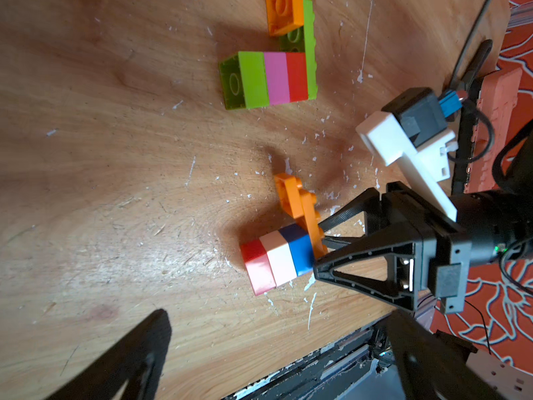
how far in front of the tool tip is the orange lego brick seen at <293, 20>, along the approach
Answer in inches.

5.3

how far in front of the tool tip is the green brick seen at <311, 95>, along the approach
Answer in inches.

5.2

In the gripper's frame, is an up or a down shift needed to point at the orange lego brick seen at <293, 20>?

up

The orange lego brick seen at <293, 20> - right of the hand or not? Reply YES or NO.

YES

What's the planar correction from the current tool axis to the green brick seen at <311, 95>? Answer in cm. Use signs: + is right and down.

2.7, -7.3

